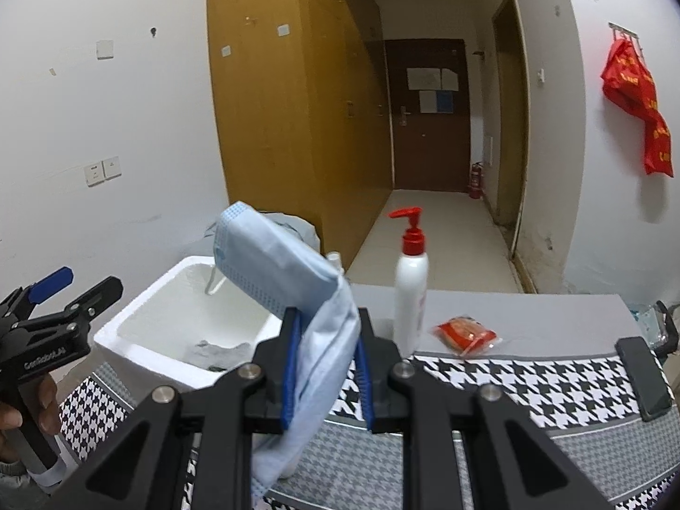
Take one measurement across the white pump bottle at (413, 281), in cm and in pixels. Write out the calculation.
Physical span ≈ 3.8 cm
Edges: (394, 282), (427, 281)
Apparent span = √((427 - 394)² + (282 - 281)²) = 33 px
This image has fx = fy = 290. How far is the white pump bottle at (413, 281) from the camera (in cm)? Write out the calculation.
Depth = focal length × physical span / apparent span = 290 × 3.8 / 33 = 33.4 cm
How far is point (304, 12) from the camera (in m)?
1.090
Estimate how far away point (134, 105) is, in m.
0.945
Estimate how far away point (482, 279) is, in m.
1.718
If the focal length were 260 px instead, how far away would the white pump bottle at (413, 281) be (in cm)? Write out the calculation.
Depth = focal length × physical span / apparent span = 260 × 3.8 / 33 = 29.9 cm
